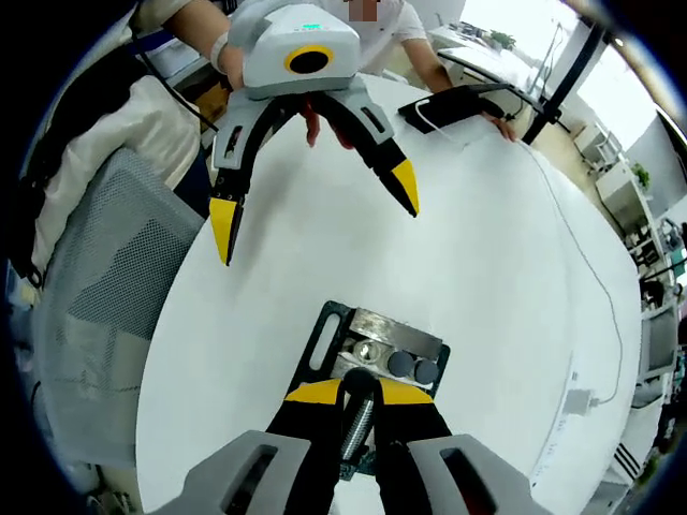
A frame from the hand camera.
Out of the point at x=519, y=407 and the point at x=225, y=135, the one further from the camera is the point at x=519, y=407.
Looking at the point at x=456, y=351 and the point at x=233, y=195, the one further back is the point at x=456, y=351.
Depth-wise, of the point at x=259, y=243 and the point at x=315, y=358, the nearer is the point at x=315, y=358.
